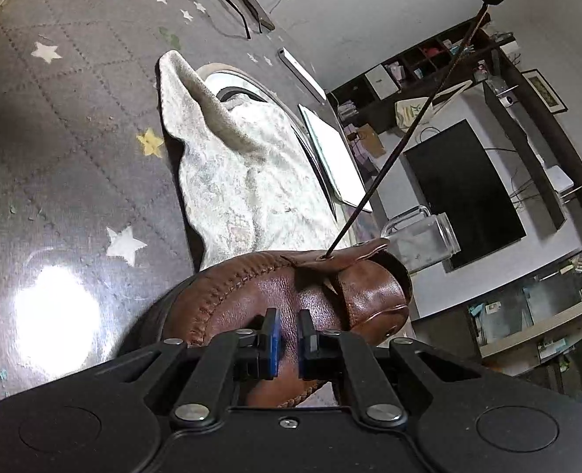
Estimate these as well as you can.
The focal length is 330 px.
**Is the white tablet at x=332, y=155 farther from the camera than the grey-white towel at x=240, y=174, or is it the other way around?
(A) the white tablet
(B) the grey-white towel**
A

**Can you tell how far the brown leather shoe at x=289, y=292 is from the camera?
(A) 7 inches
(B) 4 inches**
A

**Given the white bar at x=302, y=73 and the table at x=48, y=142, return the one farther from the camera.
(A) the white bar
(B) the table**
A

